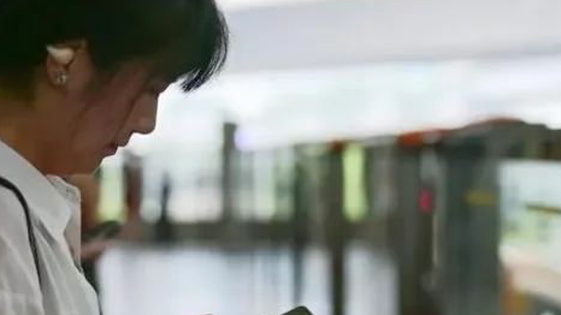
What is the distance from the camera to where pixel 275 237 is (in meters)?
19.3

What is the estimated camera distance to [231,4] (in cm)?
2333

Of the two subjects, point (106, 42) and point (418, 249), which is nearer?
point (106, 42)

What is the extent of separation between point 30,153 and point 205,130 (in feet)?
71.1

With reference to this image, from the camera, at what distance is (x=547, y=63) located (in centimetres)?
2318

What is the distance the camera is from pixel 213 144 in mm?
22902

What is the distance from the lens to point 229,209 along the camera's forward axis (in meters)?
22.8

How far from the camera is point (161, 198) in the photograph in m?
23.0

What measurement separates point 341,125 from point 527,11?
435 centimetres

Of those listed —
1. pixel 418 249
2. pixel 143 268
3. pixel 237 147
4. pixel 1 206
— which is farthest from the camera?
pixel 237 147

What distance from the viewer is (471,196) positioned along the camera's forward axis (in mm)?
5236

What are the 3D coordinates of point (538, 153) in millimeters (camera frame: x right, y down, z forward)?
(627, -10, 3651)

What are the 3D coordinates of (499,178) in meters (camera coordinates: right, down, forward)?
(0.68, 0.07, 4.67)

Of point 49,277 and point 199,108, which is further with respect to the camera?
point 199,108

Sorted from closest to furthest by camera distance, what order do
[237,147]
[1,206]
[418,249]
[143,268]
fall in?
[1,206] < [418,249] < [143,268] < [237,147]

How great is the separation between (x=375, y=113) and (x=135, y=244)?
16.6 feet

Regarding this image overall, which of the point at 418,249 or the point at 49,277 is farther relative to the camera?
the point at 418,249

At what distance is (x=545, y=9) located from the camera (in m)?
22.7

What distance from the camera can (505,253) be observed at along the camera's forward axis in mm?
4808

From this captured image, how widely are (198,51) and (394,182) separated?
487cm

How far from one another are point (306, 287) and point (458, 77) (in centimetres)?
1209

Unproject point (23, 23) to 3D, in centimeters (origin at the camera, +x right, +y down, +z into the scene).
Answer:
(-27, -14, 155)

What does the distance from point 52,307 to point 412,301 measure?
4.52 metres
